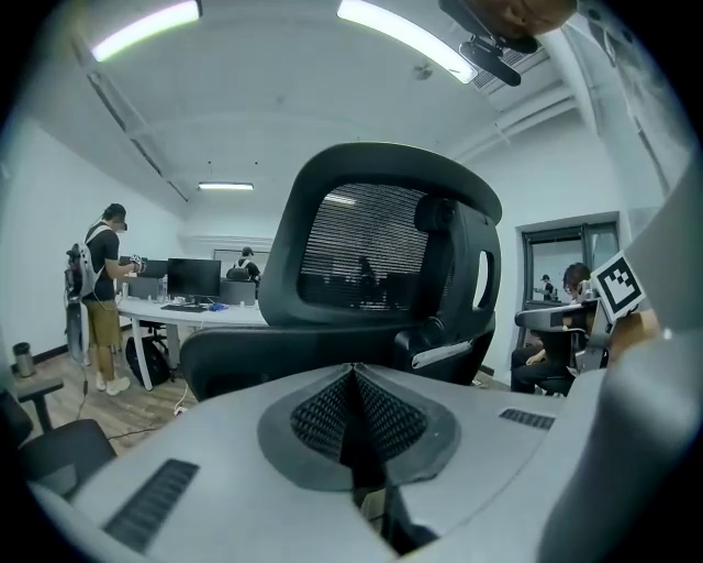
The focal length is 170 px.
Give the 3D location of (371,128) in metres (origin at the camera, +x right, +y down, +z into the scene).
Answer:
(0.315, -2.377, 2.002)

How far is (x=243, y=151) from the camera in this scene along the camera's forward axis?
234.5cm

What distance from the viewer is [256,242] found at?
399.2 centimetres

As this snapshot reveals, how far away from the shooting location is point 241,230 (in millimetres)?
3836

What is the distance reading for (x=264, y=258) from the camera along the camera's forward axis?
14.051ft

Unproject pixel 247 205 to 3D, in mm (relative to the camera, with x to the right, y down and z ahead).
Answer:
(-2779, -2070, 3793)

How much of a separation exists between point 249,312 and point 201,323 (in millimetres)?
411

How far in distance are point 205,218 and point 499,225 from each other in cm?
611.4

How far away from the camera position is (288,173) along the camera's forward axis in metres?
3.22

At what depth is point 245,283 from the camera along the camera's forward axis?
1.54m

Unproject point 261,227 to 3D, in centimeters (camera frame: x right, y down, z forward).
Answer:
(-238.9, -147.4, 400.4)

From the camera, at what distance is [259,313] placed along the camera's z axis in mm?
1280

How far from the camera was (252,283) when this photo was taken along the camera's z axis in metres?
1.57

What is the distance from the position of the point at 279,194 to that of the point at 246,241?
154.8 centimetres

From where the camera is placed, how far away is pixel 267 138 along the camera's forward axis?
7.038 feet

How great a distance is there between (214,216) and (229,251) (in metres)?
1.05
